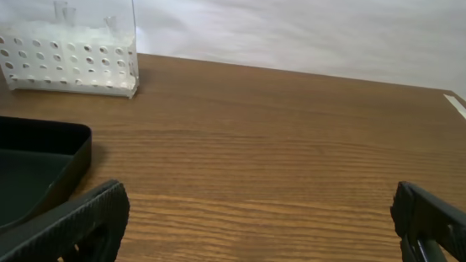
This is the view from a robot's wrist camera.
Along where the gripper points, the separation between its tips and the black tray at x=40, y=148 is 19 cm.
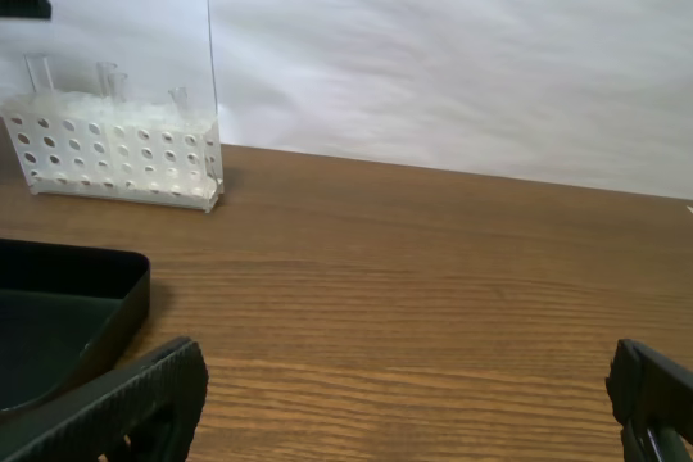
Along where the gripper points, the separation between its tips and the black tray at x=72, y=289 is 19 cm.
